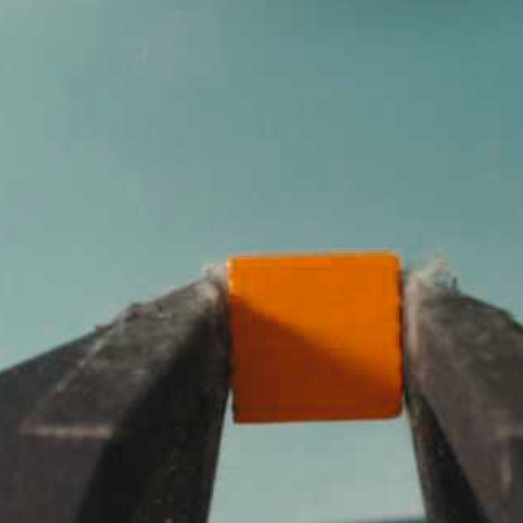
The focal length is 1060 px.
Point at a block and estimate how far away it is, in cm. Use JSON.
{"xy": [316, 336], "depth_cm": 15.3}
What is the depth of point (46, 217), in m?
0.31
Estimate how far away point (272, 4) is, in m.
0.30
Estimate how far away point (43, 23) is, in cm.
31.1
